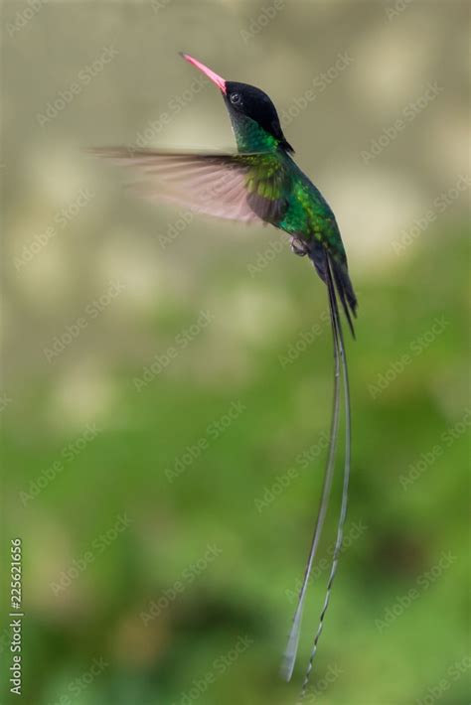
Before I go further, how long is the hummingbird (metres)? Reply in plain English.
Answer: My estimate is 0.244m.
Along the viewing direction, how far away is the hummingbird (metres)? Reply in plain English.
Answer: 0.538m, roughly.
